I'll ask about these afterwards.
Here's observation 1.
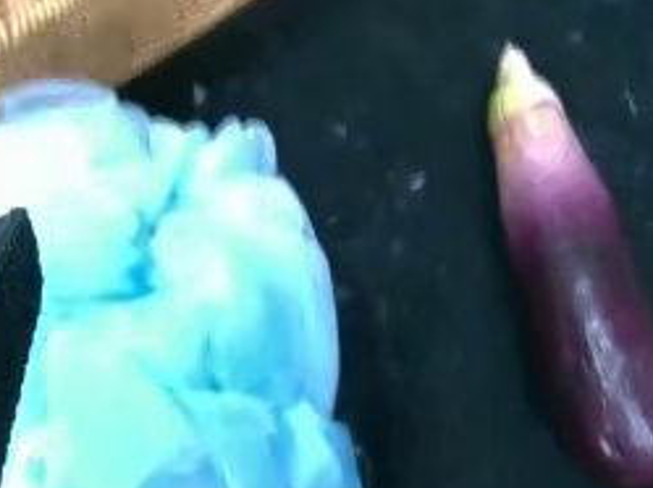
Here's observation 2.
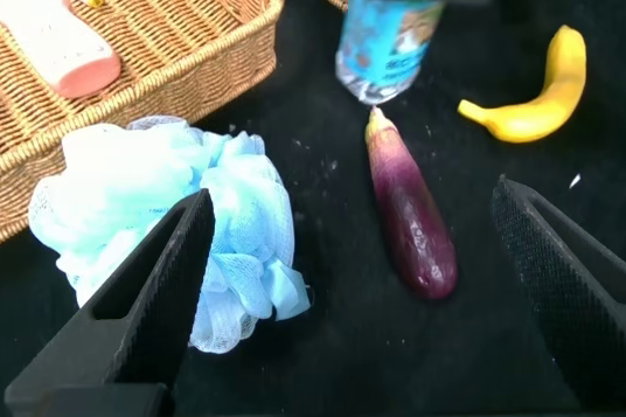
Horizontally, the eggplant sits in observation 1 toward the right.
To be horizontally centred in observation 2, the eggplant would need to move left.
